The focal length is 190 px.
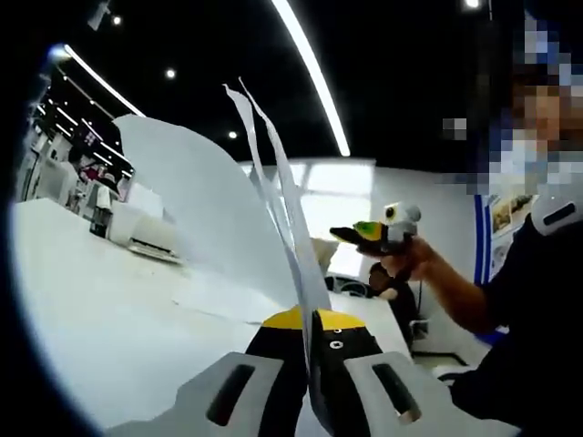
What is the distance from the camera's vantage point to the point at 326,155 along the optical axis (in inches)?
127.64

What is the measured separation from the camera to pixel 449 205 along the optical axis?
2.177 meters

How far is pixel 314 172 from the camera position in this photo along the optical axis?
3.201 meters

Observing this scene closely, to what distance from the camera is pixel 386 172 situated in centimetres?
270.6

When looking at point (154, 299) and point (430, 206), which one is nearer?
point (154, 299)

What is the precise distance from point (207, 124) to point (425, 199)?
399.0 centimetres

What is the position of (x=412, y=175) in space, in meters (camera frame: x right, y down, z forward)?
(1.575, -0.665, 2.534)

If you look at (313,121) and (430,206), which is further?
(313,121)

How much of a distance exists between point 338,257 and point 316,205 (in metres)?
0.881

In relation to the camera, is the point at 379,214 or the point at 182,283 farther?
the point at 379,214

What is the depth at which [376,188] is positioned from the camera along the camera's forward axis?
2.696 meters

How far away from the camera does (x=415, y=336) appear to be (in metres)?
1.418

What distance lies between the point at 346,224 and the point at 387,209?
7.690 feet

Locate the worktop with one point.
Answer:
[118, 328]

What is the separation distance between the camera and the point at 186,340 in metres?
0.176

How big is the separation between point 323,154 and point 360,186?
94.9cm

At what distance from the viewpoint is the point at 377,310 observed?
2.637 feet

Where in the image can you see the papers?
(274, 209)

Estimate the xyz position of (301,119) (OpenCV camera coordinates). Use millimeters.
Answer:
(-104, -1587, 2768)
